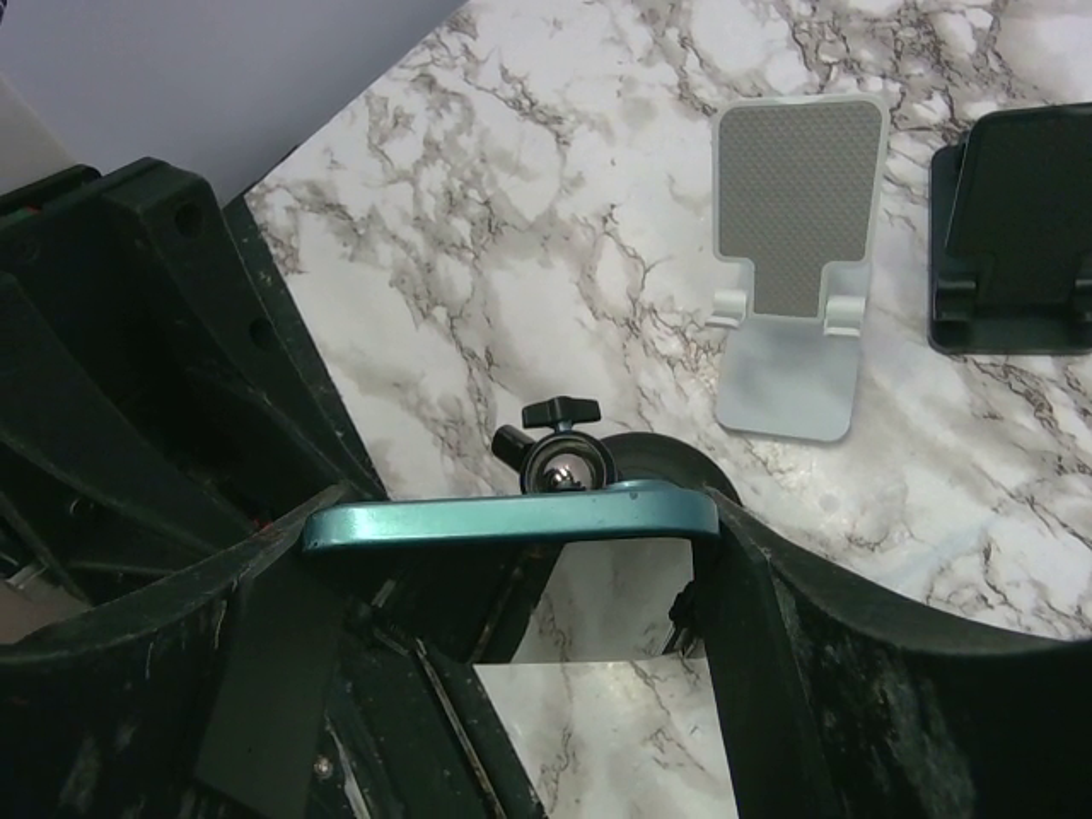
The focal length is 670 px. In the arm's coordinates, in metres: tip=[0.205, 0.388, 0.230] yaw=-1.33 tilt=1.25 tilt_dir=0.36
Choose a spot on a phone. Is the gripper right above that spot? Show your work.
Phone: pixel (512, 517)
Where the gripper would land: (686, 590)
Gap right in the picture ~ 0.012 m (measured in the arm's xy plane; from this camera angle, the point appears left of the landing spot)
Gap up in the picture ~ -0.011 m (measured in the arm's xy plane; from this camera angle, the point appears above the landing spot)
Picture right, in the arm's axes = (cos(yaw), sin(yaw)) = (cos(-1.33), sin(-1.33)) = (0.238, -0.971)
Picture up, in the arm's axes = (-sin(yaw), cos(yaw)) = (0.971, 0.238)
Move = gap right * picture right + gap up * picture up = 0.012 * (0.238, -0.971) + (-0.011) * (0.971, 0.238) = (-0.008, -0.014) m
New position = tip + move = (0.205, 0.388) + (-0.008, -0.014) = (0.197, 0.374) m
Distance to move = sqrt((-0.008)**2 + (-0.014)**2) = 0.016 m
Lined up (within 0.02 m)? 0.016 < 0.02, so yes
